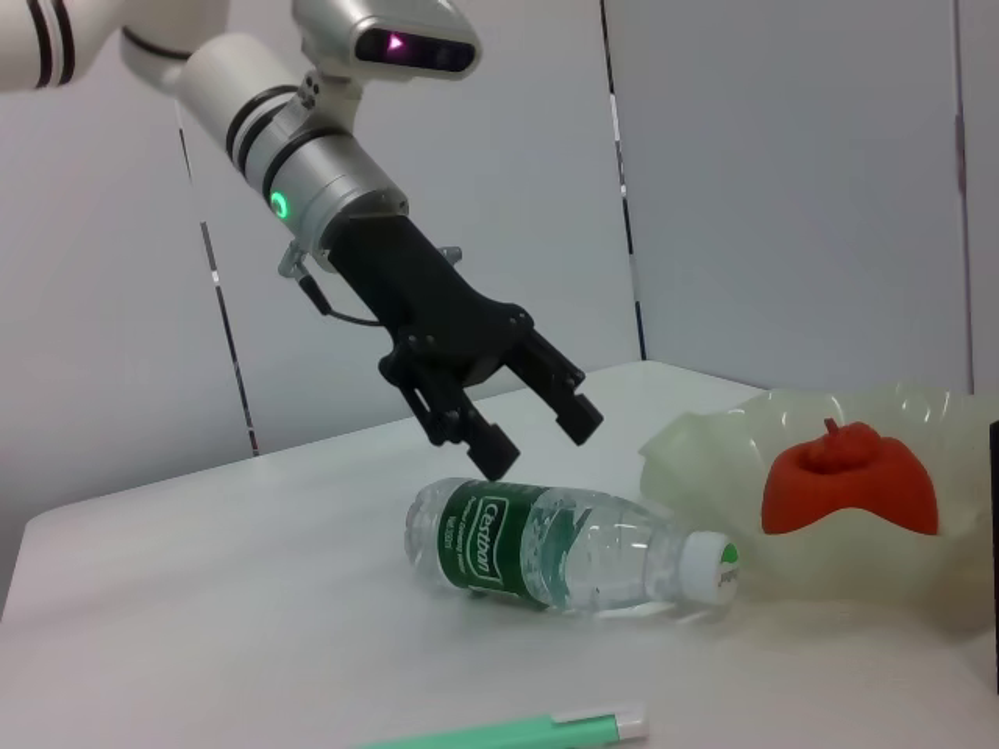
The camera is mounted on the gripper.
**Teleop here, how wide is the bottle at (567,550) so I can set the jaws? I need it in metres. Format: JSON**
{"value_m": 0.060}

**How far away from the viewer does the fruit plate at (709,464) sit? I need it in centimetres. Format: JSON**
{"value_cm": 57.3}

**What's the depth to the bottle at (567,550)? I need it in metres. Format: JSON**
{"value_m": 0.466}

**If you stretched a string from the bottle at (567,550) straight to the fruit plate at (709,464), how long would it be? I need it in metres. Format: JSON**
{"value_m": 0.145}

